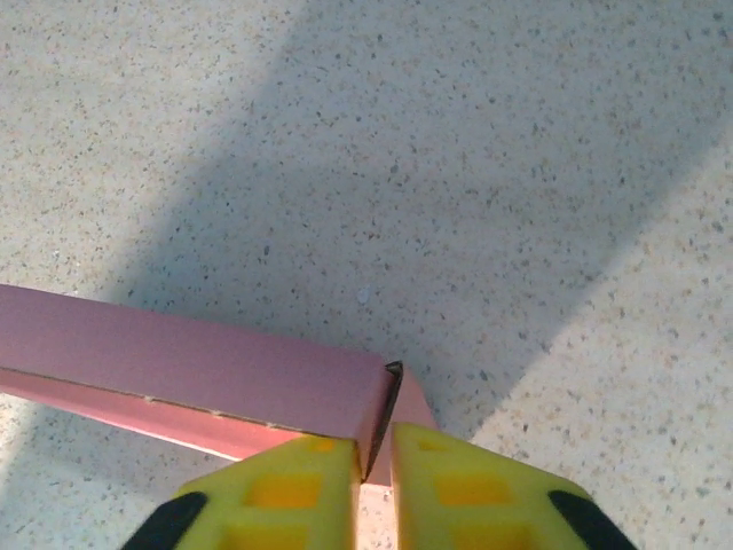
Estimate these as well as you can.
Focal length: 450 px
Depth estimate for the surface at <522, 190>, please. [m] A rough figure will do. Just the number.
0.23

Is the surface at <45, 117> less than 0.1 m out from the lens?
nope

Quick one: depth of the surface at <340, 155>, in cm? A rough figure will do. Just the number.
26

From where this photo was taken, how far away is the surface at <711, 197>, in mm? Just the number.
202

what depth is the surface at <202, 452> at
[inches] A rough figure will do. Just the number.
10

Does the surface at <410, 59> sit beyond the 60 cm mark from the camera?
nope

